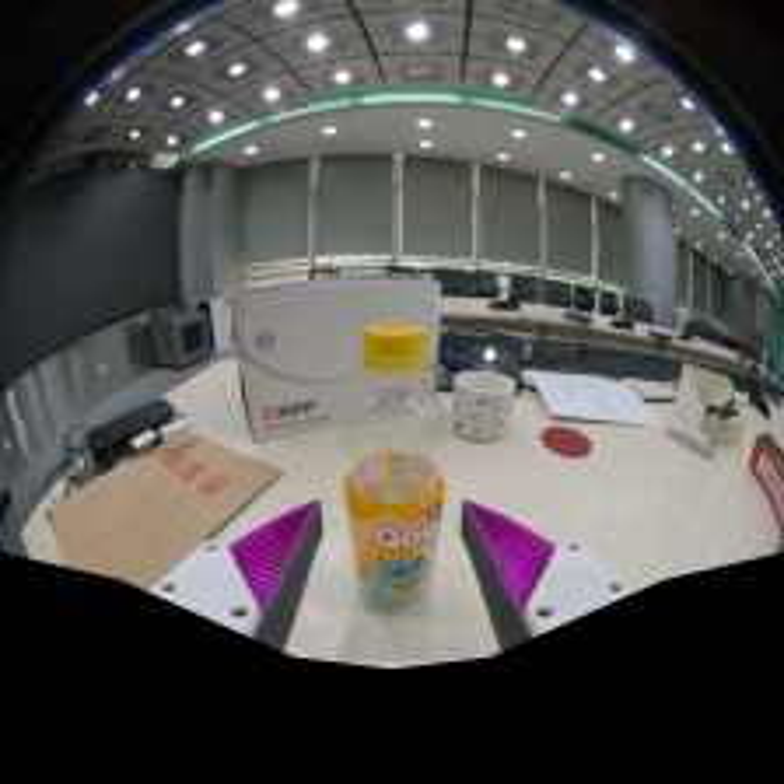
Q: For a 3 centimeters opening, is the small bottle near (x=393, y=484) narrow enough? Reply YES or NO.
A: NO.
